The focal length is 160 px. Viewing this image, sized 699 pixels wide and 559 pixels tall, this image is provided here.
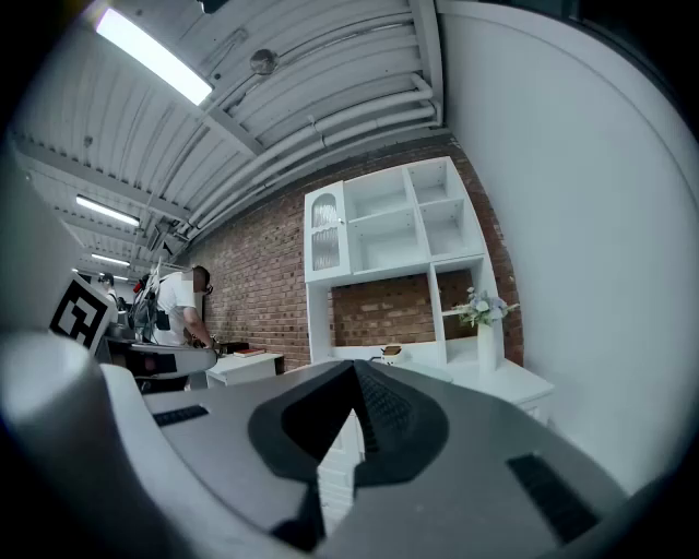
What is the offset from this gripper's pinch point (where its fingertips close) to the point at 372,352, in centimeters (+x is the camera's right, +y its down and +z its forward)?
(12.8, 40.2, 89.5)

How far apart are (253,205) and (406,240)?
6.371 feet

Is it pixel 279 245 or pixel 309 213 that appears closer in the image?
pixel 309 213

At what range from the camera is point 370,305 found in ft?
3.72

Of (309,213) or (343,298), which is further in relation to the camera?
(343,298)

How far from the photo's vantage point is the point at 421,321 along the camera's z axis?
1006 millimetres

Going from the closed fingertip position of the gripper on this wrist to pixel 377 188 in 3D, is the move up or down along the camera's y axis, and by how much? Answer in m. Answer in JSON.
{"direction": "up", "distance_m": 0.710}

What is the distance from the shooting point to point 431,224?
0.99 metres

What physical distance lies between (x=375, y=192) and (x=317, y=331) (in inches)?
40.67

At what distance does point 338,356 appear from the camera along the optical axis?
107.4 centimetres

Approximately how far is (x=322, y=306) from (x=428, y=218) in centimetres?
89.0

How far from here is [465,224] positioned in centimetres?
80.7

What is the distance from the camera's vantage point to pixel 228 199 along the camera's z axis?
1632 millimetres

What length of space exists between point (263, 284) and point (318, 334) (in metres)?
0.91

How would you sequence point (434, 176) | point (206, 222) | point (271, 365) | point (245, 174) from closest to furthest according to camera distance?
point (434, 176) → point (271, 365) → point (245, 174) → point (206, 222)

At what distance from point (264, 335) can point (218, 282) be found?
1160 mm

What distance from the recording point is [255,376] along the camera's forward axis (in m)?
1.01

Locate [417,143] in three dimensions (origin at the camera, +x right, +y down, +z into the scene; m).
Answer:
(0.584, -1.264, 1.198)

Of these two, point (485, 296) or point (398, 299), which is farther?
point (398, 299)

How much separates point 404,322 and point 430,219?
2.236 ft

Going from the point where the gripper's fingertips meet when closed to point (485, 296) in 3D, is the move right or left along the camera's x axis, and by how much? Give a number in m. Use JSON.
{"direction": "right", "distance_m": 0.518}

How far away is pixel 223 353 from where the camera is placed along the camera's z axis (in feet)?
4.12

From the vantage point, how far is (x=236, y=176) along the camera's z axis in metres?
1.40

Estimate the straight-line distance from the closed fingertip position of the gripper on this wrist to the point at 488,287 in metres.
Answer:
0.86

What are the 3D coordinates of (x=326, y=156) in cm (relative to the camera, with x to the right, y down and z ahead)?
(-27.4, -122.0, 138.0)

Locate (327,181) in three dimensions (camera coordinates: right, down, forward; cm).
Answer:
(-26.3, -97.1, 145.6)

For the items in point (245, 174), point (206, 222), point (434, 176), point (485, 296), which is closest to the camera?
point (485, 296)
